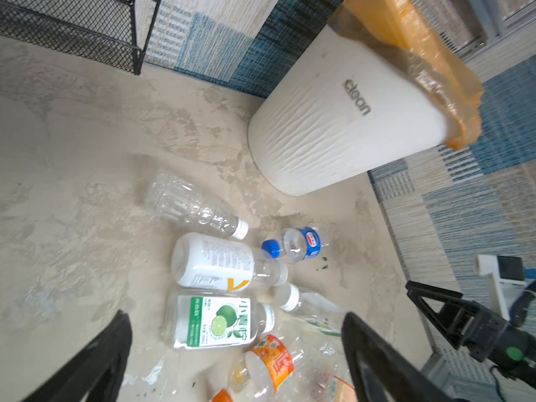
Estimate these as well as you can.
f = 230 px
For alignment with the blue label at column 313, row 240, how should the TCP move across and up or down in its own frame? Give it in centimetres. right: 13.7 centimetres / down: 17.0 centimetres
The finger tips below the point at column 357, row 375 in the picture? no
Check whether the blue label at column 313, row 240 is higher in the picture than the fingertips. yes
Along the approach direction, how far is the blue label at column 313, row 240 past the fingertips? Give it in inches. approximately 10.8 inches
